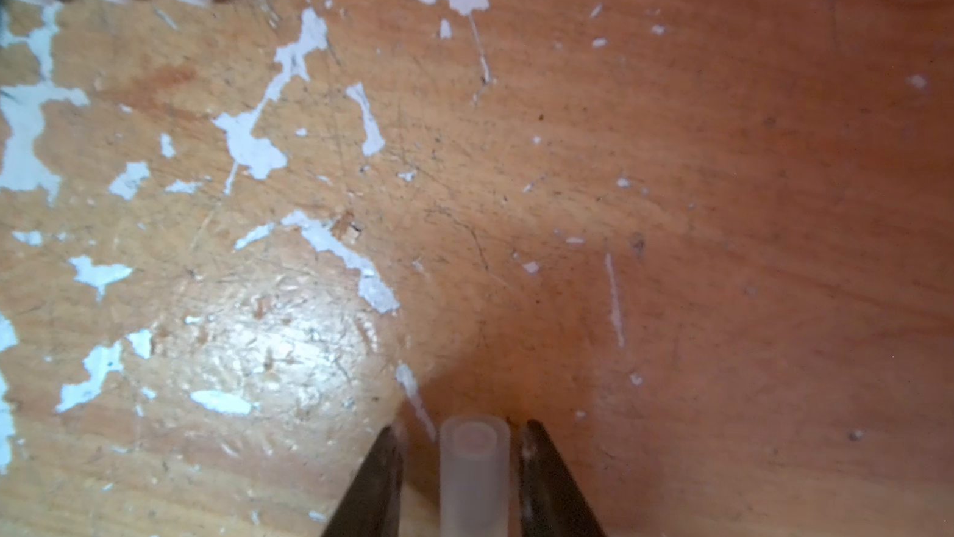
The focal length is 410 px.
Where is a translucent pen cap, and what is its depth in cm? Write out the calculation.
Position in the image: (477, 437)
Endpoints: (440, 501), (508, 501)
Size in pixels = 508 - 440 = 68 px
Actual size ≈ 1.6 cm
Distance from the camera = focal length * actual size / size in pixels = 410 * 1.6 / 68 = 9.6 cm
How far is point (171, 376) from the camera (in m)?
0.098
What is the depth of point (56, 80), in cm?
9.2
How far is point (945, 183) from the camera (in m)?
0.088
